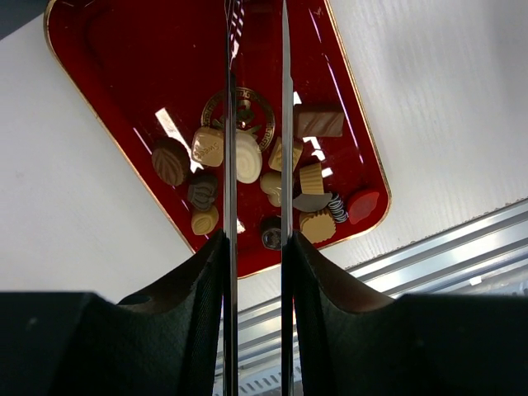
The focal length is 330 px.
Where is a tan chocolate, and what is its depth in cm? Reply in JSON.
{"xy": [208, 142], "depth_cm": 23.6}
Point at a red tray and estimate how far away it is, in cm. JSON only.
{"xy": [143, 61], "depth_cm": 22.1}
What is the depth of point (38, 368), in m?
0.030
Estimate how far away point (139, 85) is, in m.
0.228
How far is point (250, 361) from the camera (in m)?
0.371
